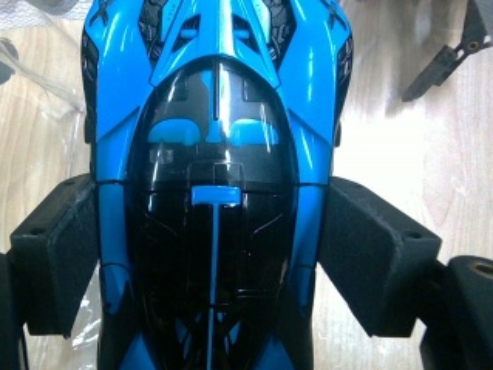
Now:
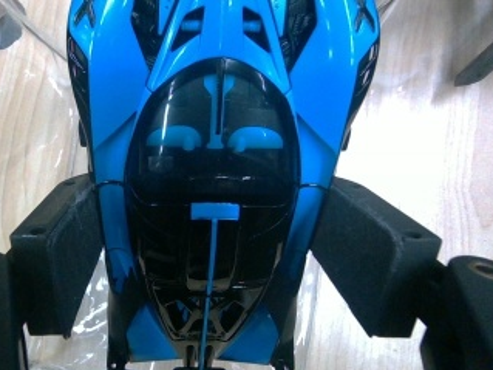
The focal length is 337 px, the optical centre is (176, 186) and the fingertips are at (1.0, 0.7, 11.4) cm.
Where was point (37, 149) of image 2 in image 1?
[35, 175]
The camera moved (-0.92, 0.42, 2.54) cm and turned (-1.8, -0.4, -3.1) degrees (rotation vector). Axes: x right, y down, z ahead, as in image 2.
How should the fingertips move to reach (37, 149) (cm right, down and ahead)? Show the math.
Match in image 1: (35, 175)
Lens distortion: small
Corrected for the turn = (35, 175) rotated by (1.8, 0.4, 3.1) degrees = (39, 157)
Disparity in y = 157 - 149 = 8 px, too small to triangulate
Depth by eye ≈ 28.4 cm
Right of the camera = (x - centre x) * depth / focal length = (37 - 176) * 28.4 / 337 = -11.7 cm
Down from the camera = (y - centre y) * depth / focal length = (149 - 186) * 28.4 / 337 = -3.1 cm
From the fingertips = (right, down, depth) - fingertips = (-11.7, -3.1, 28.4) - (1.0, 0.7, 11.4) = (-12.7, -3.8, 17.0) cm
If I closed now, would that point be between the fingertips? no
